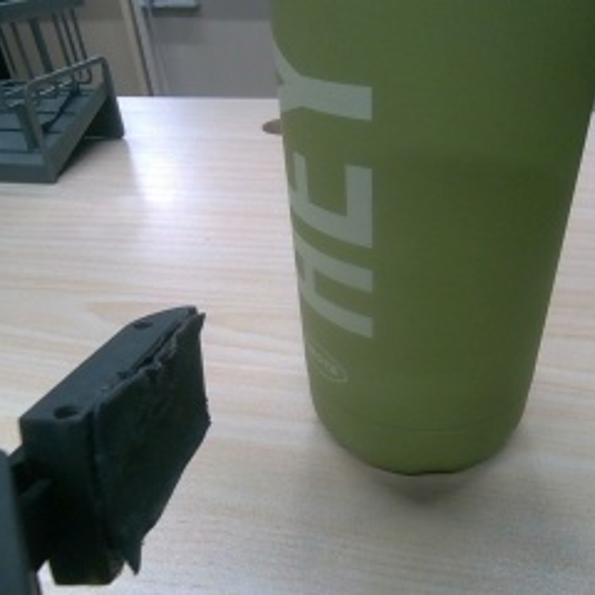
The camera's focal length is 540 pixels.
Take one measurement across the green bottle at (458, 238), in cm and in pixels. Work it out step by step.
True span ≈ 6.2 cm
Edge pixels: (293, 238), (561, 238)
Span in the image = 561 − 293 = 268 px
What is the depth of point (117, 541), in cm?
6.6
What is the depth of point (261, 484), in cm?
15.9
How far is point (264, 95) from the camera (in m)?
1.670
